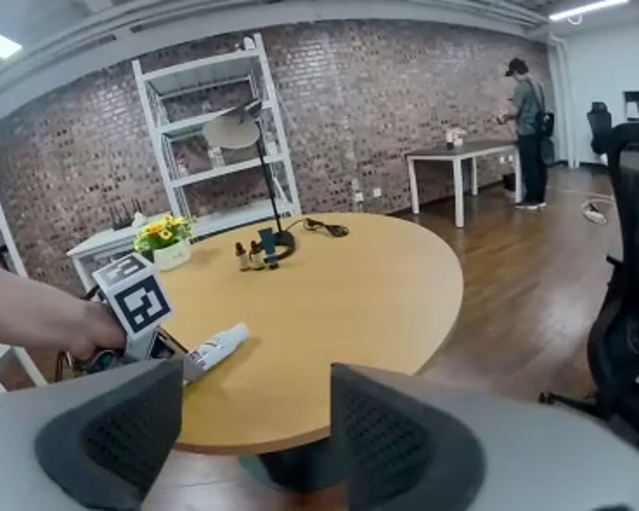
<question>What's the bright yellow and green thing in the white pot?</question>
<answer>A bunch of yellow flowers</answer>
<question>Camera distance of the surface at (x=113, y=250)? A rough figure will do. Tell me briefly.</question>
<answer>1.7 metres.</answer>
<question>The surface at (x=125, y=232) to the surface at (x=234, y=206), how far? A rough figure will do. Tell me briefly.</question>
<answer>Around 1.1 metres.</answer>
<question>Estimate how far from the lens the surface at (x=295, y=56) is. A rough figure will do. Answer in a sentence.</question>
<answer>The surface at (x=295, y=56) sits about 2.3 metres away.</answer>
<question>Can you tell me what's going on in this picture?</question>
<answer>A hand-held gripper is at a white tube on a round wooden table with a lamp and potted flowers, while a person in a cap stands by another table near a brick wall.</answer>
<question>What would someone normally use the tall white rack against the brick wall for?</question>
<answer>It is normally used for storing things on its shelves.</answer>
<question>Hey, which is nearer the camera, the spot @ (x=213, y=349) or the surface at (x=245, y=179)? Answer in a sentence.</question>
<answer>Pretty sure it's the spot @ (x=213, y=349).</answer>
